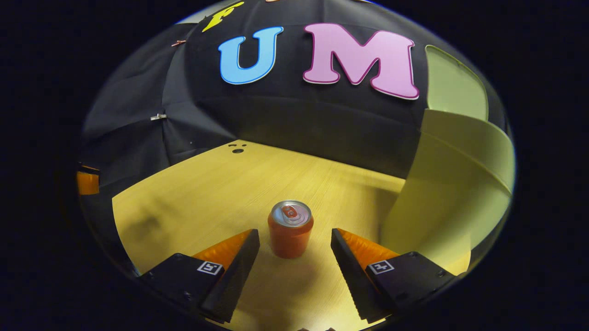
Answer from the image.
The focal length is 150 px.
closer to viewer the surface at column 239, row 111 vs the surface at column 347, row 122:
The surface at column 347, row 122
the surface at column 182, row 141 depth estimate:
75cm
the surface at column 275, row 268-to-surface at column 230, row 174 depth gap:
28cm
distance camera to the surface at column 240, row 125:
71cm
